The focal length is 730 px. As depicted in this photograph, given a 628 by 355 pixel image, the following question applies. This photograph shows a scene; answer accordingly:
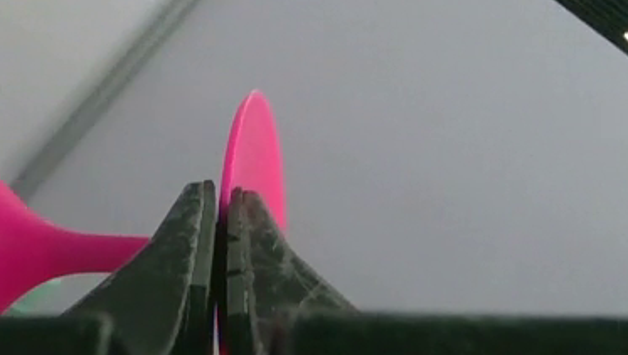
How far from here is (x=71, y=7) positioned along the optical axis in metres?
0.863

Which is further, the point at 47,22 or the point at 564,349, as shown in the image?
the point at 47,22

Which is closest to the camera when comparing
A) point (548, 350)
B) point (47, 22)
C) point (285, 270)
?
point (548, 350)

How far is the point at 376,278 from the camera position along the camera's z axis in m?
0.975

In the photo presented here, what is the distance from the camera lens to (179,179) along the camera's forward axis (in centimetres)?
103.9

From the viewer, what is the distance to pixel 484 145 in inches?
37.36

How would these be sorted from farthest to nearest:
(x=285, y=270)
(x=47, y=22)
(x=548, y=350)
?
(x=47, y=22)
(x=285, y=270)
(x=548, y=350)

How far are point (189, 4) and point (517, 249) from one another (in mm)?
557

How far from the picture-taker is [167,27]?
3.418ft

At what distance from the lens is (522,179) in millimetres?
938

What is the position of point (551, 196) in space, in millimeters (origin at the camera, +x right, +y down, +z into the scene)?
(286, 20, 931)

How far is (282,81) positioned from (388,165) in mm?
186

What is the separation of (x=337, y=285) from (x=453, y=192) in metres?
0.193

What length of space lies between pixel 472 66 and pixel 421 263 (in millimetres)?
260

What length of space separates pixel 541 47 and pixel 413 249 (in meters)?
0.301

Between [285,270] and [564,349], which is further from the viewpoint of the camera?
[285,270]

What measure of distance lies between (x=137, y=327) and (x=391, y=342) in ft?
0.156

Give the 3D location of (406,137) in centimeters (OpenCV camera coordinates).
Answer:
(11.8, -5.5, 97.0)

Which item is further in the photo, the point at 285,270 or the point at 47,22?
the point at 47,22

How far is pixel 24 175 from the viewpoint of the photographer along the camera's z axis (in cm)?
106.0

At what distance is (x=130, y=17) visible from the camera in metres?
0.986

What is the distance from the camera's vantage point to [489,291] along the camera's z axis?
0.944 m

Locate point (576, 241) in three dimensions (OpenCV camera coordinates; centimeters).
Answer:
(31.1, 7.4, 92.4)
